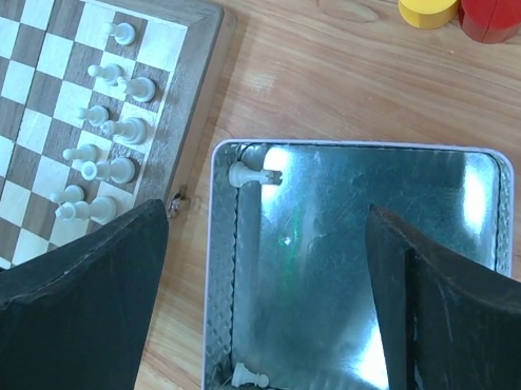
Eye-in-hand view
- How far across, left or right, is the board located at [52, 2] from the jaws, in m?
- Left 0.18 metres.
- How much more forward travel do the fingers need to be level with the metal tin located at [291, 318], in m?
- 0.03 metres.
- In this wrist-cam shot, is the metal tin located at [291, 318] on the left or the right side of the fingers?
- Right.
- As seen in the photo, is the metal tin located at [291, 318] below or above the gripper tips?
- Below.
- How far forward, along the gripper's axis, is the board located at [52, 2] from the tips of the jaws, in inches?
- 9 inches.
